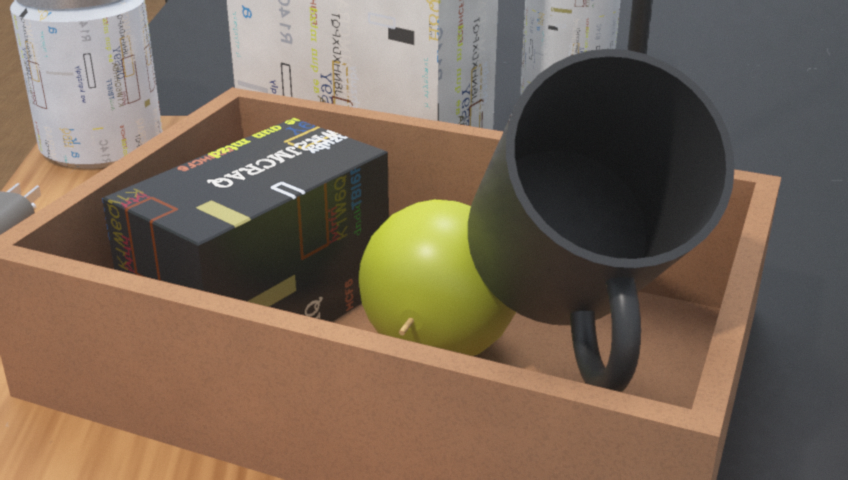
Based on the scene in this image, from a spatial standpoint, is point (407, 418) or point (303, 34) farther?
point (303, 34)

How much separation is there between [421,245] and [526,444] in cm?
11.2

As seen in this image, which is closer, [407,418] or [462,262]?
[407,418]

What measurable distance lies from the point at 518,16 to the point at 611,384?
0.638 metres

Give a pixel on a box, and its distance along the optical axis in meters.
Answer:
[259,220], 0.437 meters

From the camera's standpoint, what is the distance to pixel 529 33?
715 millimetres

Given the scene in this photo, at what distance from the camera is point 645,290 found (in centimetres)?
52.6

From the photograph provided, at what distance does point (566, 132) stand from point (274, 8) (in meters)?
0.296

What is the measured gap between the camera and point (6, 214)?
556mm

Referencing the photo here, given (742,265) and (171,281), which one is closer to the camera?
(742,265)

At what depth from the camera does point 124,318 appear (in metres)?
0.402

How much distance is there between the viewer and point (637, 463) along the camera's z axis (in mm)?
338

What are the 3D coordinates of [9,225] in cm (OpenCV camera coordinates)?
(-22.6, -0.8, 55.5)

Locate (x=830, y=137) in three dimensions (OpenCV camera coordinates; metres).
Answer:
(0.282, -0.071, 0.706)

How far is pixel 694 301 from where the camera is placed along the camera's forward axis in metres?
0.518

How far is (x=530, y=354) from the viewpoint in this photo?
479 mm

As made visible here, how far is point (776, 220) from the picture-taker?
23.68 inches

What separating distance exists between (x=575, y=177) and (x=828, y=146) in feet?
1.074
